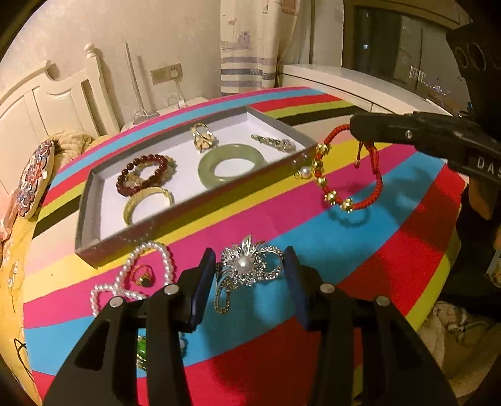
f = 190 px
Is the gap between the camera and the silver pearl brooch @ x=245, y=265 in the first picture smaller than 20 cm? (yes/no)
yes
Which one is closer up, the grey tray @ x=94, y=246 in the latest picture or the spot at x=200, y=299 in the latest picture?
spot at x=200, y=299 in the latest picture
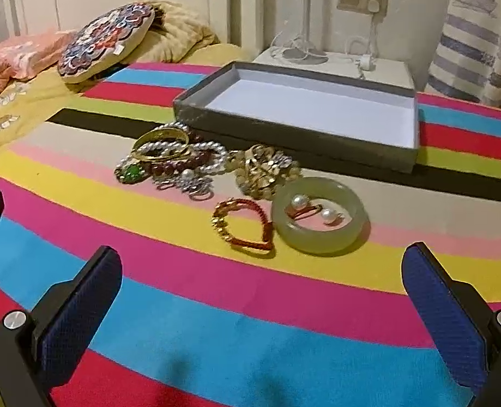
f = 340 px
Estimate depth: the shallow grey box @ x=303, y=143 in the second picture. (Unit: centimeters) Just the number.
35.0
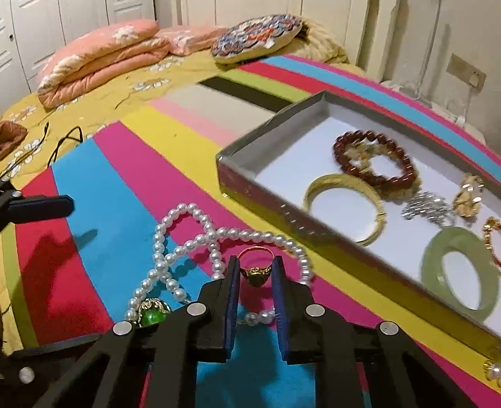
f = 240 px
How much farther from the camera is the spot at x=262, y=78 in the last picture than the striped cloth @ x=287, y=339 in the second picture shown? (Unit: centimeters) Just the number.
13.7
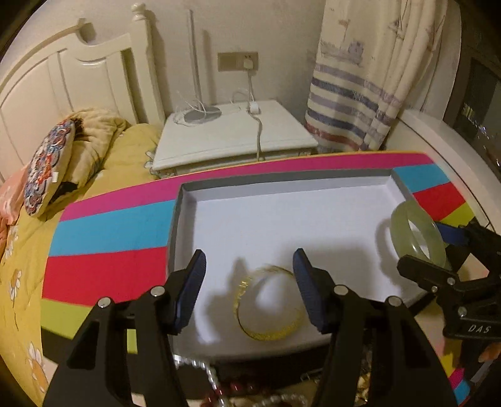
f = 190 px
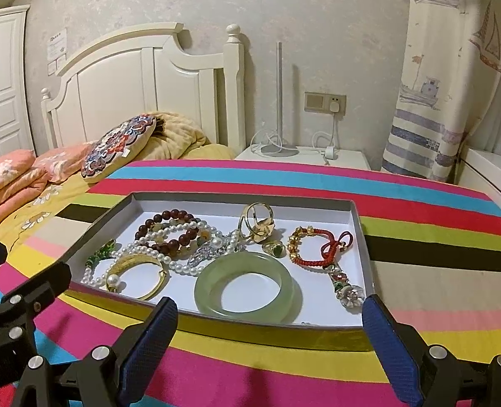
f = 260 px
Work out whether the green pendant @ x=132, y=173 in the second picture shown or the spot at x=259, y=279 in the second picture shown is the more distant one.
green pendant @ x=132, y=173 in the second picture shown
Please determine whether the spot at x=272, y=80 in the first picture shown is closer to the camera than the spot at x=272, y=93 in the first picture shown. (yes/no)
no
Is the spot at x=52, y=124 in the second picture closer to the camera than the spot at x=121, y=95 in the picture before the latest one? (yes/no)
yes
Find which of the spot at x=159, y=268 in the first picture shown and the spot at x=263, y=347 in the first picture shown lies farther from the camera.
spot at x=159, y=268 in the first picture shown
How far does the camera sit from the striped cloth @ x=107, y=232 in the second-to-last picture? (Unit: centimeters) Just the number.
19.7
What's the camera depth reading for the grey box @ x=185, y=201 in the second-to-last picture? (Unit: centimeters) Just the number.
20.6
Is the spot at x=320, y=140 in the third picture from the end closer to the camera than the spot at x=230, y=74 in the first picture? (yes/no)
yes
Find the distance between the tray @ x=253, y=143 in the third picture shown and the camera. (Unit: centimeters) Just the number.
18.4
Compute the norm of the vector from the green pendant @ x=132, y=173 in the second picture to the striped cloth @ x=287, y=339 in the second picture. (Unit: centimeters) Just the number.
22.5
